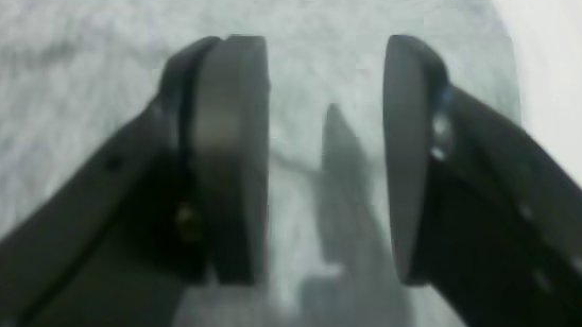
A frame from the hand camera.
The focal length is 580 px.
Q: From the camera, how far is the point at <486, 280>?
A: The point at <486, 280> is at a depth of 7.7cm.
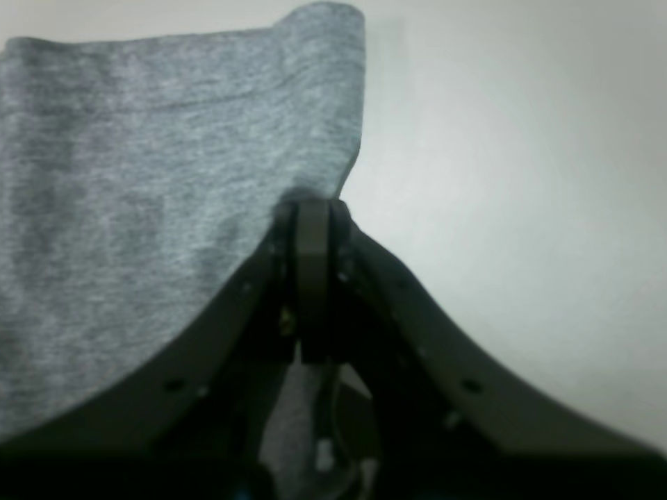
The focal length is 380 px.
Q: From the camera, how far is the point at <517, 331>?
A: The point at <517, 331> is at a depth of 10.7cm.
